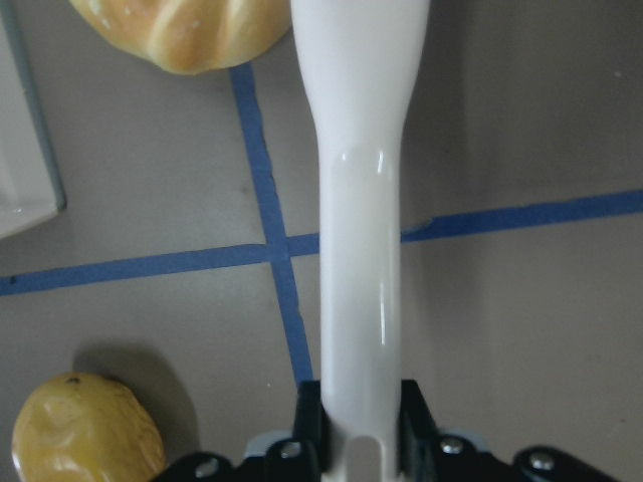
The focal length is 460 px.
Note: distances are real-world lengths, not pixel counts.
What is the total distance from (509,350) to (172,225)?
0.17 m

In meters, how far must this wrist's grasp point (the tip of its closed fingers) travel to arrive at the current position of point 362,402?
0.03

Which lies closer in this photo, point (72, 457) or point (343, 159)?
point (343, 159)

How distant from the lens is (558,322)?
0.705ft

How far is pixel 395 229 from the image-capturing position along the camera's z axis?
0.436ft

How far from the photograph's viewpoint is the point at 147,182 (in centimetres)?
21.0

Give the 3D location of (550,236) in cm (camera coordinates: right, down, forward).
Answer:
(9.7, -0.1, 20.2)

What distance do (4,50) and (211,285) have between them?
0.13m

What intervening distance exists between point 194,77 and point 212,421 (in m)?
0.17

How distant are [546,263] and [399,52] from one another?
0.13 meters

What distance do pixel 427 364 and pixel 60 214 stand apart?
0.19 metres

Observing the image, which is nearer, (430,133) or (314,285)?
(430,133)

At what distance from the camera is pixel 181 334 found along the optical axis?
0.23 metres

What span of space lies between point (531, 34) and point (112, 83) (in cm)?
17.2

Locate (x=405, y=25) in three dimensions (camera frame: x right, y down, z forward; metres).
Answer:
(0.021, -0.058, 0.127)

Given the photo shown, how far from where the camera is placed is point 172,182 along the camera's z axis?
20.9 centimetres

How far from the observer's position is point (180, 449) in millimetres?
258

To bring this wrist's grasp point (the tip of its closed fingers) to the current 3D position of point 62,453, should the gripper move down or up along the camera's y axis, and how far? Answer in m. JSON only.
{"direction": "down", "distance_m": 0.038}

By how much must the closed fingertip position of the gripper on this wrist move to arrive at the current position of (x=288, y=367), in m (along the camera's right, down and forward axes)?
(-0.030, 0.005, 0.075)

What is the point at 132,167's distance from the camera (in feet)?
0.69

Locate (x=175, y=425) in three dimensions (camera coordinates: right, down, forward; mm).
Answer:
(-83, 102, 253)

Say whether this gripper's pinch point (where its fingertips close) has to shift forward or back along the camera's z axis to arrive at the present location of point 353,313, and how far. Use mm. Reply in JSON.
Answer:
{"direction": "back", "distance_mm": 29}

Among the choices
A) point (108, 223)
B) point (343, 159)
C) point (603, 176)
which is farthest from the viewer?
point (108, 223)

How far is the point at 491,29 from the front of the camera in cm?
17.9

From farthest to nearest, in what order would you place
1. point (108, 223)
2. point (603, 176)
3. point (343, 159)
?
point (108, 223), point (603, 176), point (343, 159)

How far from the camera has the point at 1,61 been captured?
0.647ft

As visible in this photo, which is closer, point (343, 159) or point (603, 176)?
point (343, 159)
